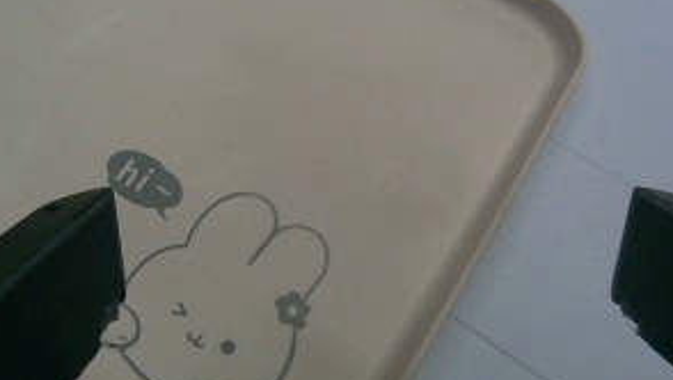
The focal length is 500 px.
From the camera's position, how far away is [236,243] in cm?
17.7

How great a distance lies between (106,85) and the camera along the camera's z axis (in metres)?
0.198

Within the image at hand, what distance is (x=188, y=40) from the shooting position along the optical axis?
0.699 ft

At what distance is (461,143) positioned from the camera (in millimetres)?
207

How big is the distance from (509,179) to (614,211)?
0.047m

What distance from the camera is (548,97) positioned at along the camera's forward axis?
0.222m

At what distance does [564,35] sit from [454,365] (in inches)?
6.35

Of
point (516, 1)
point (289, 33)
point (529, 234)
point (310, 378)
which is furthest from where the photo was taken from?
point (516, 1)

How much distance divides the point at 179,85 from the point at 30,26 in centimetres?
7.3

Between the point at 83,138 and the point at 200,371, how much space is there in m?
0.099

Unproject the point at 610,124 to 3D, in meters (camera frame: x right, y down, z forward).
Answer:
(0.121, -0.029, 0.223)

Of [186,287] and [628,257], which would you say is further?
[186,287]

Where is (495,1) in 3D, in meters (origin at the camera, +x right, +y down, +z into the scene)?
(0.078, -0.093, 0.243)

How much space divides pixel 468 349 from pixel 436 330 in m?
0.017

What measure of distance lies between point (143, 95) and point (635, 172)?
20.8 centimetres

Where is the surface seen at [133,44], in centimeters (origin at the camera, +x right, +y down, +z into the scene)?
(-8.7, -6.3, 20.9)

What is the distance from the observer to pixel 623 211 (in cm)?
20.5

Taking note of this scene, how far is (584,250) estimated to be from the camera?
194 mm

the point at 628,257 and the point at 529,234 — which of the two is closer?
the point at 628,257

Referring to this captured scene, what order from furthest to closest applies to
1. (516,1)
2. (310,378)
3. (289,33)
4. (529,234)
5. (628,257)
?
1. (516,1)
2. (289,33)
3. (529,234)
4. (310,378)
5. (628,257)

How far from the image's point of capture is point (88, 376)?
0.153m

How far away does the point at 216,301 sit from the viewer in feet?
0.551
